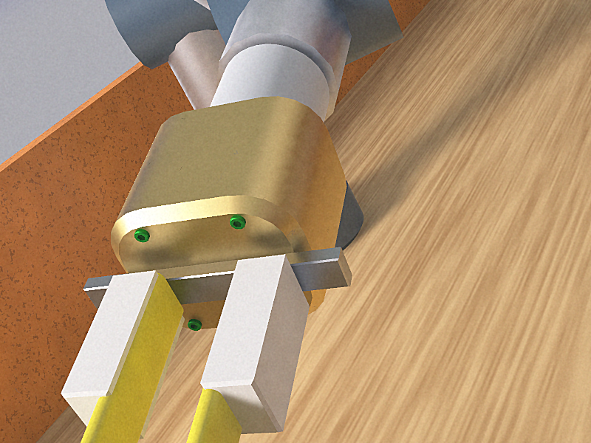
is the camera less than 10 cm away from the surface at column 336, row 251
No
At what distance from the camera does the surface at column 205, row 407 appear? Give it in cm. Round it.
24
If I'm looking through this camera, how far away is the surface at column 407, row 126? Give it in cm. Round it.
77
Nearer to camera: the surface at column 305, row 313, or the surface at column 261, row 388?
surface at column 261, row 388
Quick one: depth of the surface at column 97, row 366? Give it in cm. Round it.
26
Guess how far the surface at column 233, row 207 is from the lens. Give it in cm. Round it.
27
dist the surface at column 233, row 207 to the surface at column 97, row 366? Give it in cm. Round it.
6
